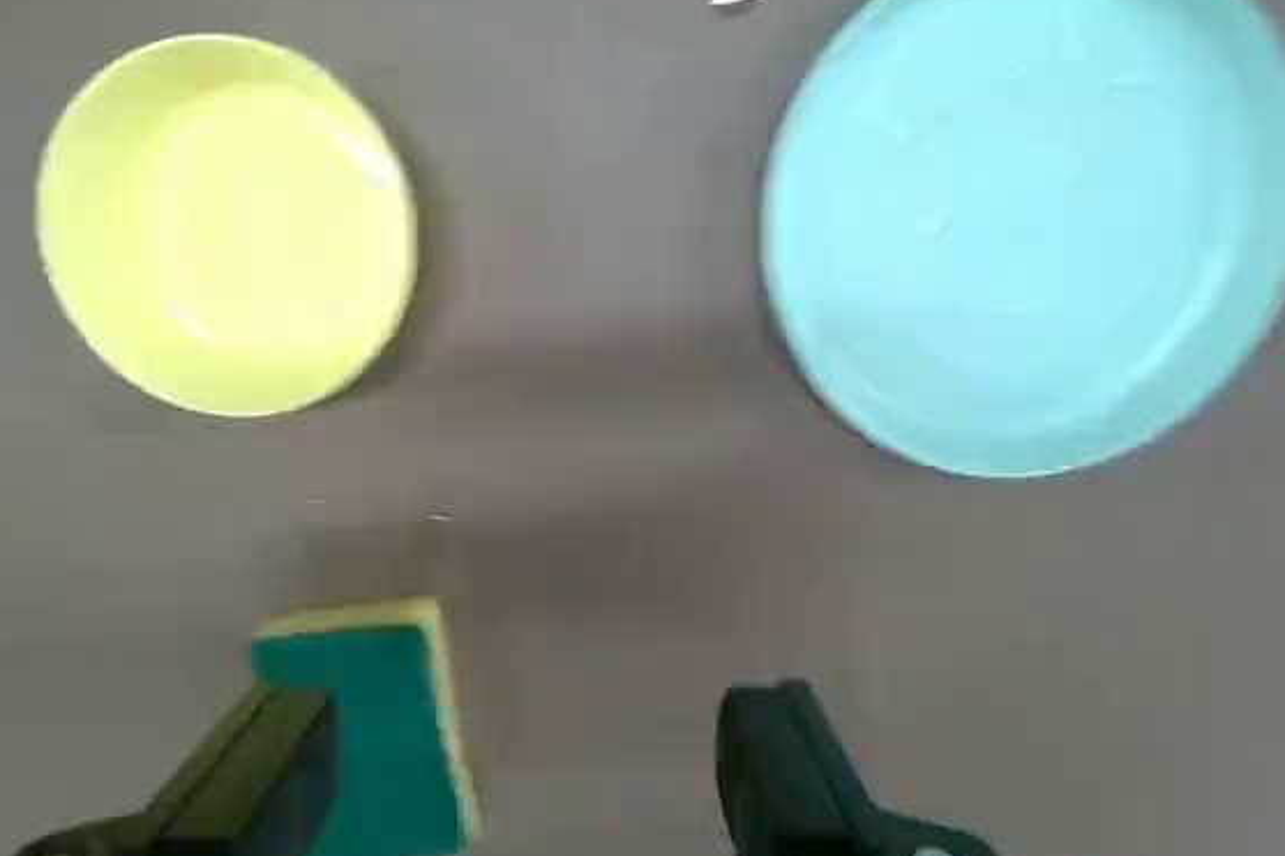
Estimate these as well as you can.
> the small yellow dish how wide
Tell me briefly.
The small yellow dish is roughly 11.9 centimetres across.
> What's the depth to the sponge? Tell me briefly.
Relative to the camera, the sponge sits at a depth of 34.7 centimetres.
